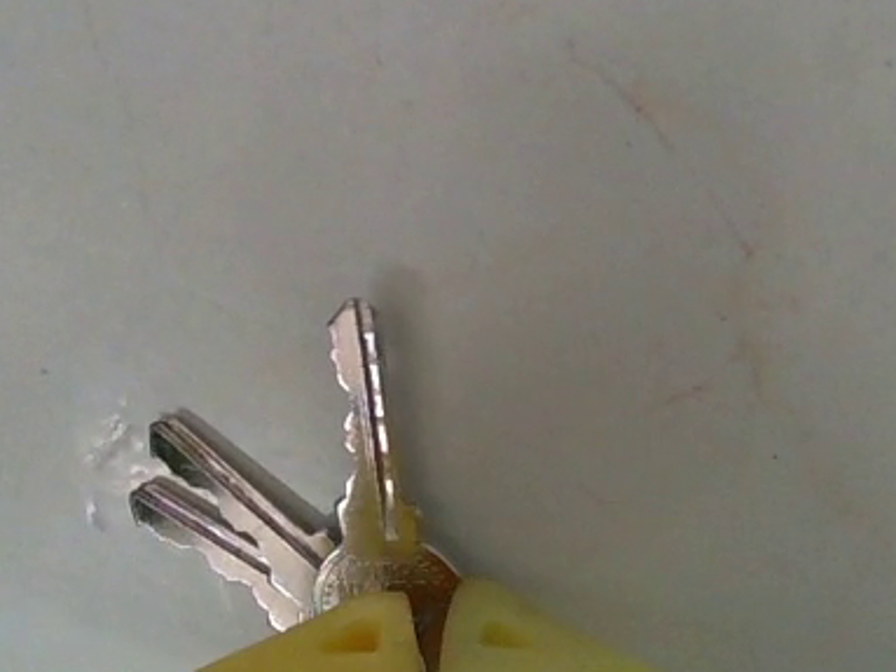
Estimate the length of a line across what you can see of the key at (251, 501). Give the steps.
Actual size ≈ 2.3 cm
Edges: (173, 413), (316, 573)
Size in the image = √((316 − 173)² + (573 − 413)²) = 215 px
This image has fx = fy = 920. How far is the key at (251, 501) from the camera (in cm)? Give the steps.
Distance from the camera = focal length × actual size / size in the image = 920 × 2.3 / 215 = 9.8 cm
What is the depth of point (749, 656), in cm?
9.2
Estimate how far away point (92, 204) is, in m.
0.097
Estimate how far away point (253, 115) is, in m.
0.092
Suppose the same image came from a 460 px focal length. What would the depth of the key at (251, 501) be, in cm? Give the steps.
Distance from the camera = focal length × actual size / size in the image = 460 × 2.3 / 215 = 4.9 cm
